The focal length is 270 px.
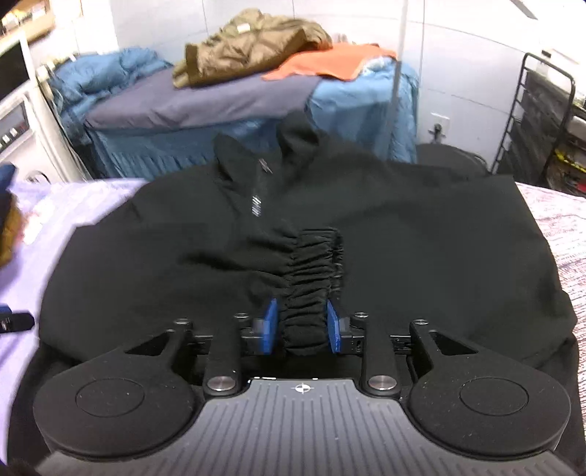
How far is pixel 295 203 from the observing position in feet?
0.93

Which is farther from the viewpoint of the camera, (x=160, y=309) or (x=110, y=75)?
(x=110, y=75)

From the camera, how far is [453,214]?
21.7cm

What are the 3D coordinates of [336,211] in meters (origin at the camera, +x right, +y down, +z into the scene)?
(0.031, -0.026, 0.250)

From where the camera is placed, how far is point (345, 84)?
1.728 ft

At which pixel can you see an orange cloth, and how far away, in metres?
(329, 66), 0.555 metres

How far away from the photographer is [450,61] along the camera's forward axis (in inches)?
32.39

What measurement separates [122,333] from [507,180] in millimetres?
418

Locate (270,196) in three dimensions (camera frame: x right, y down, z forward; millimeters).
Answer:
(-35, -48, 302)

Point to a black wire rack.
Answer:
[530,109]

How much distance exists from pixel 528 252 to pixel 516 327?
0.07 m

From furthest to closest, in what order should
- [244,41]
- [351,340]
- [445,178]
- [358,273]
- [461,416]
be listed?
[244,41] > [445,178] > [358,273] > [351,340] > [461,416]

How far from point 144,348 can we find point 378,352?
0.232 feet

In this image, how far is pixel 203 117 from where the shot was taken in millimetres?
683

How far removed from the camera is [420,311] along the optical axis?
6.85 inches

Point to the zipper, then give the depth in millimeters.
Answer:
(264, 167), 335 millimeters

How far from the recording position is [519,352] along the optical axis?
136 mm

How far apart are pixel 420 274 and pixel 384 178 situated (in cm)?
13.3

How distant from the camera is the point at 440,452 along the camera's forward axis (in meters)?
0.03

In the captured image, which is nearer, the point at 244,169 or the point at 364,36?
the point at 244,169

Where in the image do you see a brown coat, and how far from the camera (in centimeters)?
(249,44), 72.9 centimeters
